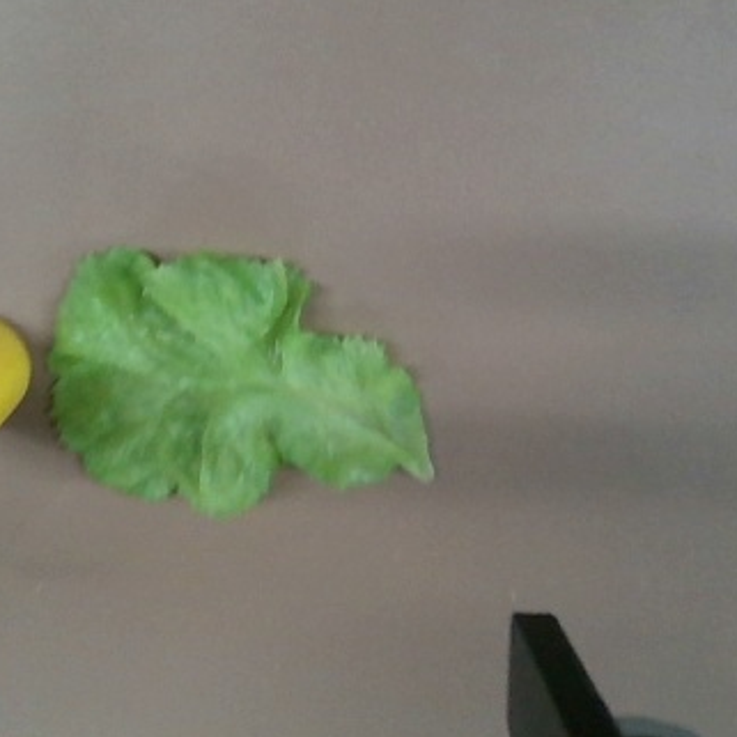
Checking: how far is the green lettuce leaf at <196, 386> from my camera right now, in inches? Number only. 14.2
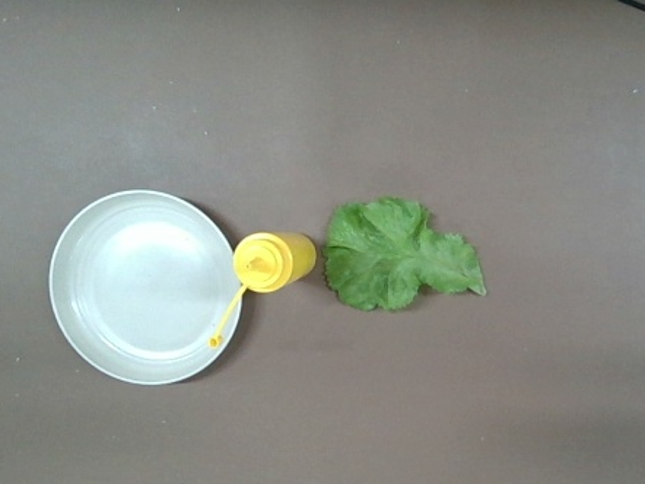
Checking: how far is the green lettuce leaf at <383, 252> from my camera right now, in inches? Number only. 22.0
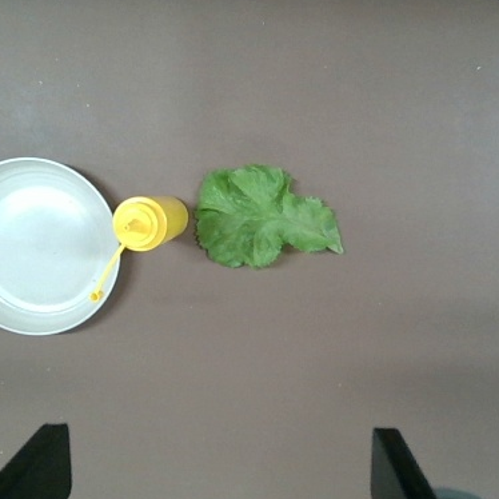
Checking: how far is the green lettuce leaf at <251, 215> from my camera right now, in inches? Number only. 22.1
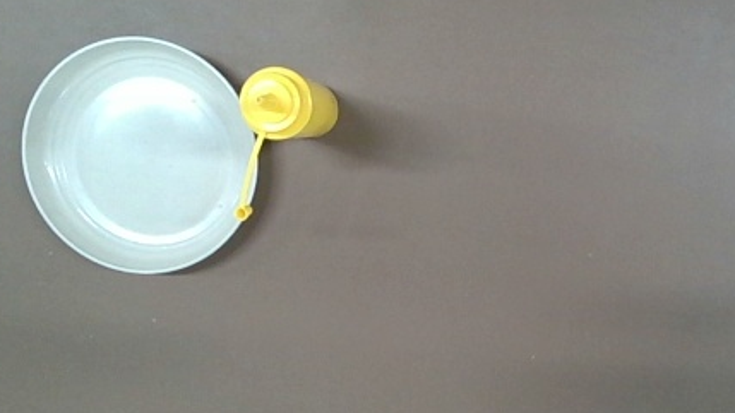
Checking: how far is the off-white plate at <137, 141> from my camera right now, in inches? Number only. 22.3
